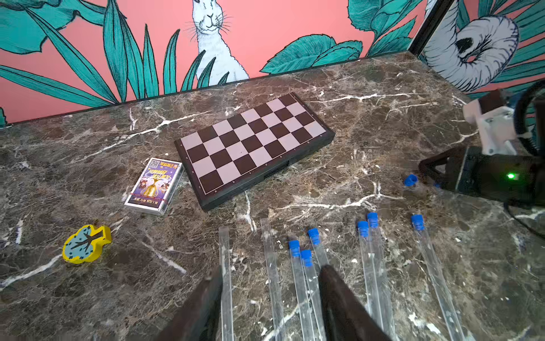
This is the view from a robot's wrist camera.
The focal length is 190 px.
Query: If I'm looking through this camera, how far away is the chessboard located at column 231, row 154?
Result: ~13.7 inches.
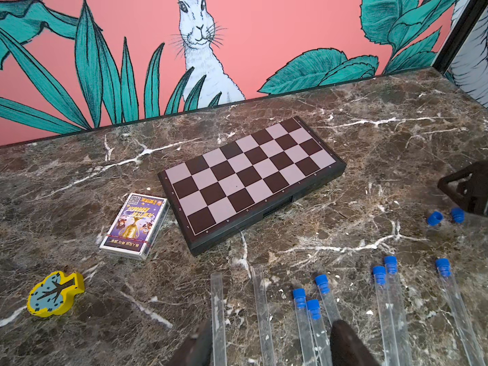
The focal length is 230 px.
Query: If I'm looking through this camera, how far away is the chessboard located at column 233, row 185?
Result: ~14.3 inches.
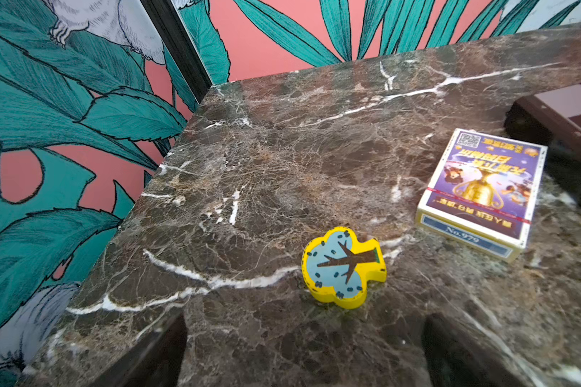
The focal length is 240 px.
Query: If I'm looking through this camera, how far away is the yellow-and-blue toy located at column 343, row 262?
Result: ~6.3 inches.
